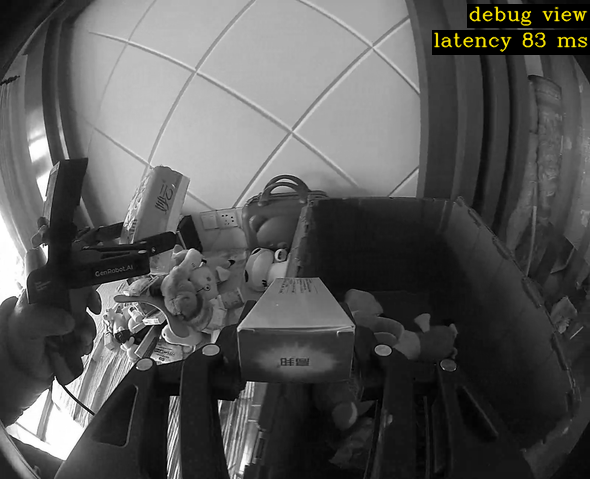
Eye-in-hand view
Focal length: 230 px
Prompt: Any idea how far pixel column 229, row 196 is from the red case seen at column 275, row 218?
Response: About 26.2 cm.

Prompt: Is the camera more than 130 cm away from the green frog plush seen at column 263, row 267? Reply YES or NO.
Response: NO.

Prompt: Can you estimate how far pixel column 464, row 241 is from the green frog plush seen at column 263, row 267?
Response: About 56.8 cm.

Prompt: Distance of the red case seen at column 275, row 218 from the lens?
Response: About 69.9 cm.

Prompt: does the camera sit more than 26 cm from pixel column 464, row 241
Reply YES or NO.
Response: YES.

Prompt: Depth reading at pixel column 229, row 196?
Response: About 83.9 cm.

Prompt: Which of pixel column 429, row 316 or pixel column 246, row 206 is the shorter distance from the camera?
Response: Pixel column 429, row 316.

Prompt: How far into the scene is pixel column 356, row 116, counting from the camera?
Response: About 64.2 cm.

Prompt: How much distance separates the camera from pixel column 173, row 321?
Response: About 51.8 cm.

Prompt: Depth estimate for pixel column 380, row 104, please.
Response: About 60.6 cm.

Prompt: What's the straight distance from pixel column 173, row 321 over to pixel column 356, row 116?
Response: About 82.8 cm.

